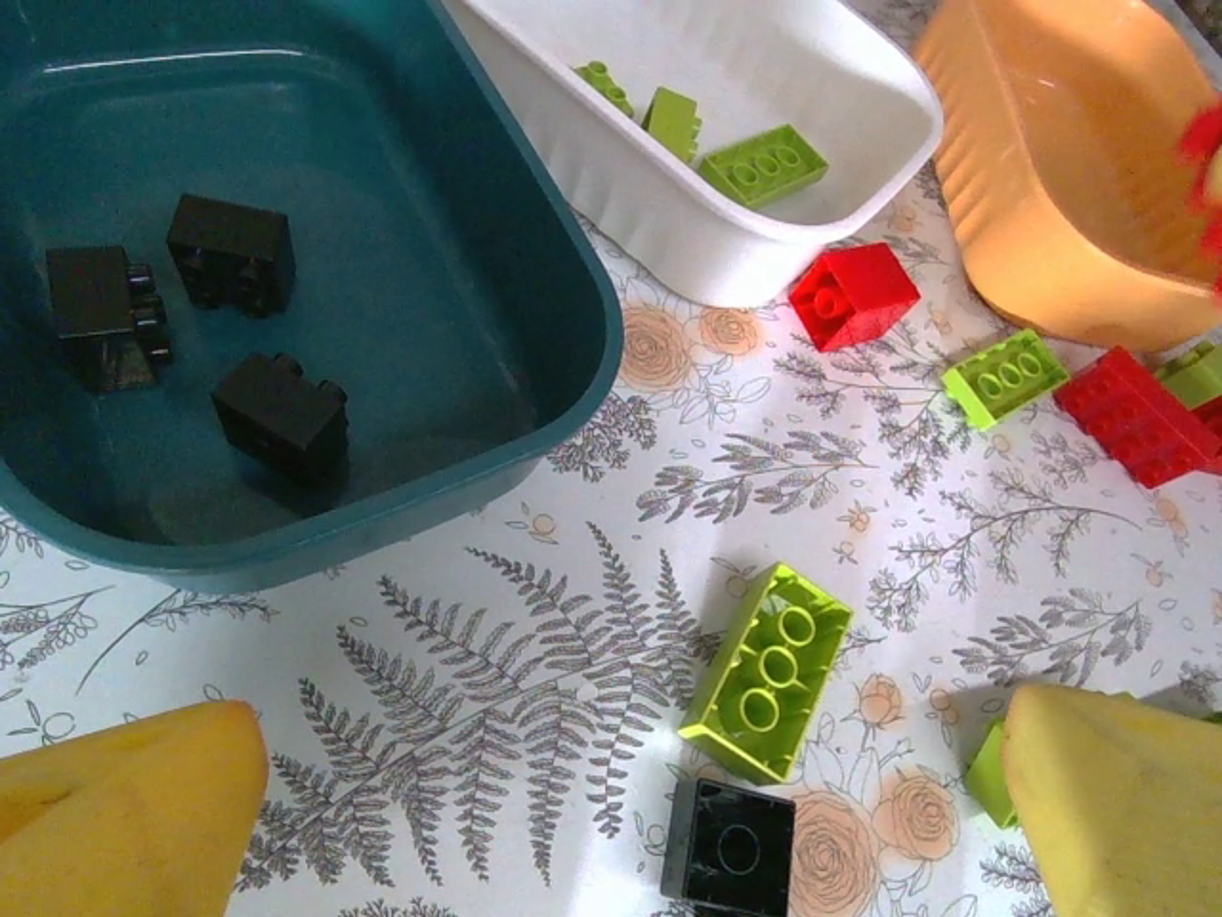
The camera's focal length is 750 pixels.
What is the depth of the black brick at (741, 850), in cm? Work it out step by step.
Real size ≈ 3.5 cm
Edges: (667, 843), (790, 856)
Apparent size = sqrt((790 - 667)^2 + (856 - 843)^2) = 124 px
Distance = focal length * real size / apparent size = 750 * 3.5 / 124 = 21.2 cm
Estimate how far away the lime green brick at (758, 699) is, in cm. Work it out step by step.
Real size ≈ 6.7 cm
Edges: (727, 769), (811, 581)
Apparent size = sqrt((811 - 727)^2 + (769 - 581)^2) = 206 px
Distance = focal length * real size / apparent size = 750 * 6.7 / 206 = 24.4 cm
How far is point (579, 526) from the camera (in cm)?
26.2
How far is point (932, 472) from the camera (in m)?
0.321
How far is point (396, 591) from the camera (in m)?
0.234
